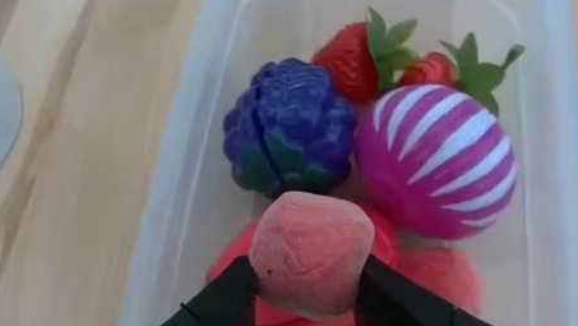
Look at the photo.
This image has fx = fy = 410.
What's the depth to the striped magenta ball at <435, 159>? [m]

0.120 metres.

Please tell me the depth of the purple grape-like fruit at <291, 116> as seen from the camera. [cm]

13.4 centimetres.

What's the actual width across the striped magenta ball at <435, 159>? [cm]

5.0 centimetres.

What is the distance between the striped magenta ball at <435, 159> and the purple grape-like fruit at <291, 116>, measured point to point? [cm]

4.6 centimetres.

